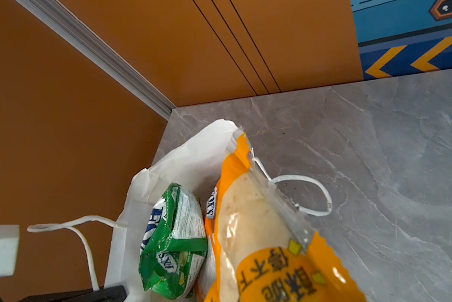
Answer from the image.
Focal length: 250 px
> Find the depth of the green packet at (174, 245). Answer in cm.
27.6 cm.
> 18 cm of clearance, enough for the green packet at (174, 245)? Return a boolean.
True
